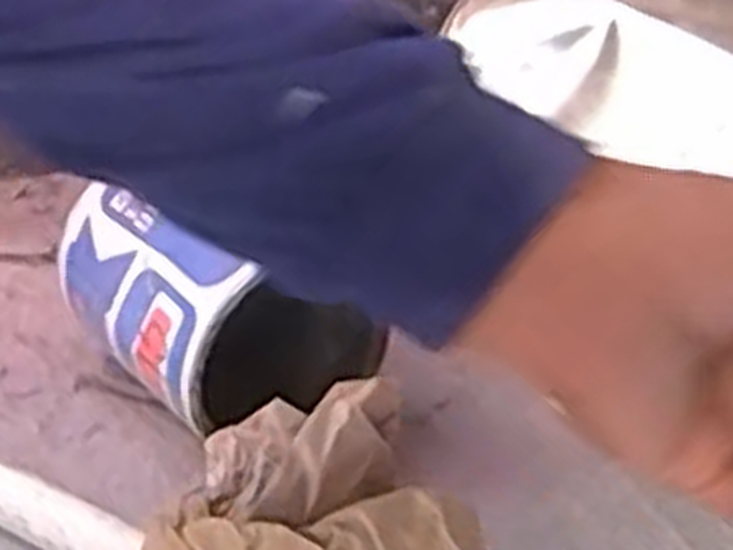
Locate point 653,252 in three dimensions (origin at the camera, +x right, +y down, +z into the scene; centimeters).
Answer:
(7.6, -0.6, 36.0)

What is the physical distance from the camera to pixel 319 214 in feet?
1.14

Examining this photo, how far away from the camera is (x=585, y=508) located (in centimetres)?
53.9

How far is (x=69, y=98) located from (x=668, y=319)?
6.81 inches

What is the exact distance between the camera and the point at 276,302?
0.60 metres

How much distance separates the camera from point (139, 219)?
552 millimetres

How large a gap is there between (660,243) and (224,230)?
0.12m

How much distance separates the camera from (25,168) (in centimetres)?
76.4

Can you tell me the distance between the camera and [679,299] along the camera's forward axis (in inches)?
14.19

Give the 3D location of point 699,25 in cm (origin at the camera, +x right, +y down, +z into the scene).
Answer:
(13.5, -10.3, 55.8)

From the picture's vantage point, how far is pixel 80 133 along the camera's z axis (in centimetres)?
35.6

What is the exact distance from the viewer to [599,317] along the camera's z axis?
0.36 m

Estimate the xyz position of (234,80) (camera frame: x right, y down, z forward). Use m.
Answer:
(-0.035, -0.051, 0.337)

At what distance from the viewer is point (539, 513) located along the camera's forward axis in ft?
1.76

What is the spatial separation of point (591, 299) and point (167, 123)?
125 mm
